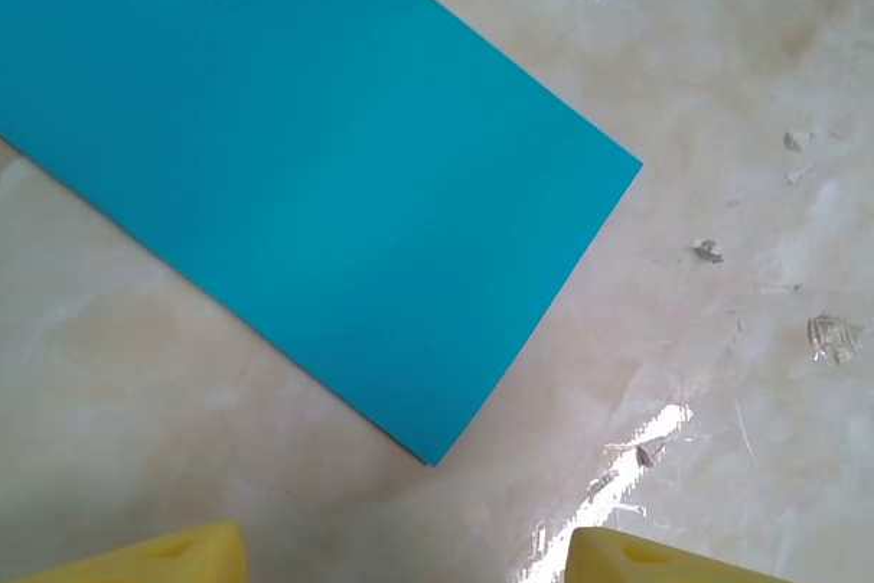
1. Give the two-axis move, ignoring depth, that centers the gripper on the teal paper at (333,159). Measure in cm.
left by 1.8 and up by 5.3
2. At what distance from the camera does the teal paper appear (cm)? Just the number.
13.3
